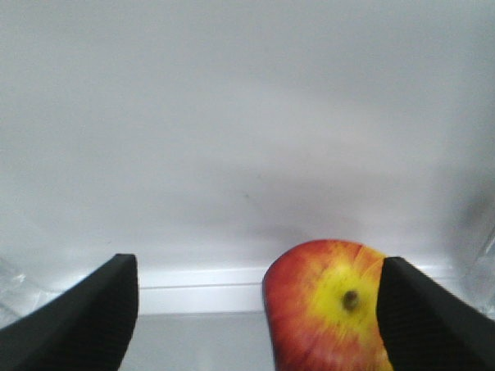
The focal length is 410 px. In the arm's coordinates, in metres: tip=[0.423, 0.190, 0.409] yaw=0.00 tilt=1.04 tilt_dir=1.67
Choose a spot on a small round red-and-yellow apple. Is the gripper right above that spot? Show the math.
Small round red-and-yellow apple: pixel (328, 314)
Where the gripper would land: (284, 346)
Offset right in the image ≈ 0.019 m
Offset up in the image ≈ 0.011 m
Image right, in the arm's axes = (cos(yaw), sin(yaw)) = (cos(0.00), sin(0.00)) = (1.000, 0.000)
Image up, in the arm's axes = (-sin(yaw), cos(yaw)) = (0.000, 1.000)
Move = offset right × image right + offset up × image up = 0.019 × (1.000, 0.000) + 0.011 × (0.000, 1.000) = (0.019, 0.011) m
Goal = tip + move = (0.423, 0.190) + (0.019, 0.011) = (0.442, 0.201) m
Distance to move = √(0.019² + 0.011²) = 0.022 m
Lined up (within 0.02 m)? 0.022 ≥ 0.02, so no
